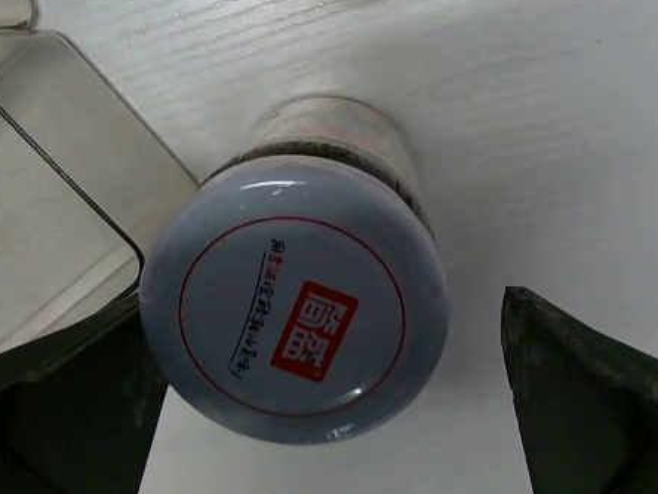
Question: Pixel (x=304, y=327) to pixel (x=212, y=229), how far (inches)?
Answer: 1.0

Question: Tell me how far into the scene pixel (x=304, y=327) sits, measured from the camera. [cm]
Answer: 11.4

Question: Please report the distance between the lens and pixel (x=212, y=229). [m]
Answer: 0.108

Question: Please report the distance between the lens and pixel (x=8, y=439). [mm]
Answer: 81

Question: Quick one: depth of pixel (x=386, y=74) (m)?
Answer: 0.187

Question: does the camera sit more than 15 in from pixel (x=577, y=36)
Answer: No

